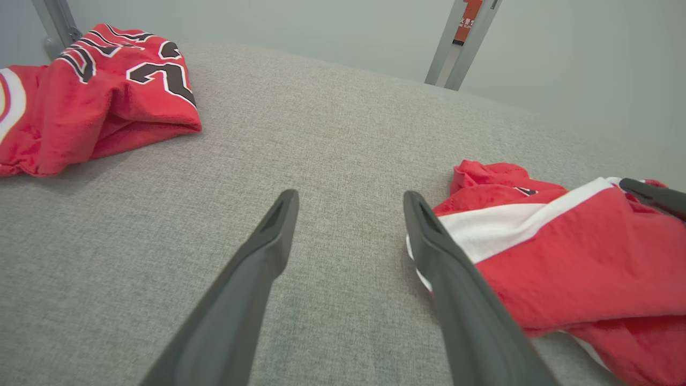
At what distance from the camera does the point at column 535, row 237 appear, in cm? 14.9 cm.
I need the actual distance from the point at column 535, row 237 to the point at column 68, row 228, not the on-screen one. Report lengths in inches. 10.8 in.
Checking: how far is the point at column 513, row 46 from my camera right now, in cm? 62.6 cm.
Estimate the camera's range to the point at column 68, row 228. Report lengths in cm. 14.9 cm.
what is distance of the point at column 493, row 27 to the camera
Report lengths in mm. 603 mm.
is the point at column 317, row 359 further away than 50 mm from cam Yes.
